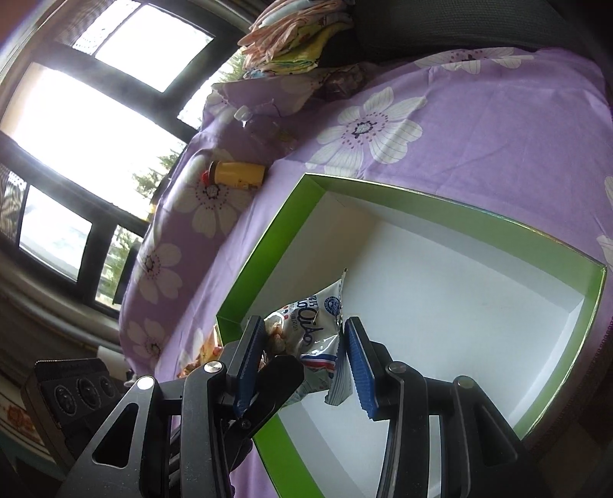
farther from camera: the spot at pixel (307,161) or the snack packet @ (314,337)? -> The spot at pixel (307,161).
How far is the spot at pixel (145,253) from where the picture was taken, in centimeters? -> 61.5 centimeters.
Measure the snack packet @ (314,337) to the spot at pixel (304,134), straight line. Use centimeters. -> 51.7 centimeters.
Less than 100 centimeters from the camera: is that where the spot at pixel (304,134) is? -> Yep.
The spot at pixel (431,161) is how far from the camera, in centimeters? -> 22.1 centimeters.
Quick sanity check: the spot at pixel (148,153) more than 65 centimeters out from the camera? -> Yep.
